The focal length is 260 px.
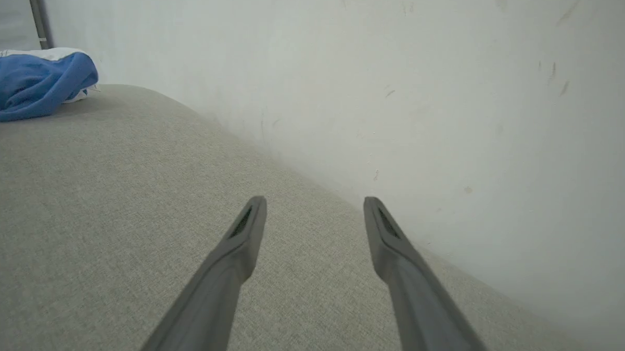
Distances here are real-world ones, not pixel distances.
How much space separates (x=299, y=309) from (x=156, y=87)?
0.831 metres

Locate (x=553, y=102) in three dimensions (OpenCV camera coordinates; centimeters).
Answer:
(25.2, -7.7, 25.6)

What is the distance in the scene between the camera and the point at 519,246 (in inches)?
12.65

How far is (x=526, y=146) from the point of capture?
0.929ft

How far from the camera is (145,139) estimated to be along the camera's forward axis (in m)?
0.320

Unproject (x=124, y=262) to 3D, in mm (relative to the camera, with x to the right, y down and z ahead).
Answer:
(-128, 59, 175)

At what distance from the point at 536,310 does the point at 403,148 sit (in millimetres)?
280

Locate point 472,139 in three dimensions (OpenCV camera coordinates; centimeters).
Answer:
(19.8, -4.5, 31.5)

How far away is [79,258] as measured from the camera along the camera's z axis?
168 millimetres

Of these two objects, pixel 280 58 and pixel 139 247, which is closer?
pixel 139 247

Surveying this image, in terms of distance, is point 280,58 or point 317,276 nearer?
point 317,276

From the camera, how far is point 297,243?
0.766ft

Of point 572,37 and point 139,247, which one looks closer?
point 139,247

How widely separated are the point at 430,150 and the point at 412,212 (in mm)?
103

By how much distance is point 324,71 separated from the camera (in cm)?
41.0

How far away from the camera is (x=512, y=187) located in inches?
12.03

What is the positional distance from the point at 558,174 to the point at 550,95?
0.088 metres

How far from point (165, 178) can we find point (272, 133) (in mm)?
291

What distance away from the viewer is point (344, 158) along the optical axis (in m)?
0.442

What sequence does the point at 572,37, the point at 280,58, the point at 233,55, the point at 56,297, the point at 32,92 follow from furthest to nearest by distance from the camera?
the point at 233,55 → the point at 280,58 → the point at 32,92 → the point at 572,37 → the point at 56,297

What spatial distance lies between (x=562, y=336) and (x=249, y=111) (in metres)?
0.570

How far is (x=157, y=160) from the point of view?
28.7 centimetres

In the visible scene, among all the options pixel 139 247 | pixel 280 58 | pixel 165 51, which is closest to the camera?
pixel 139 247
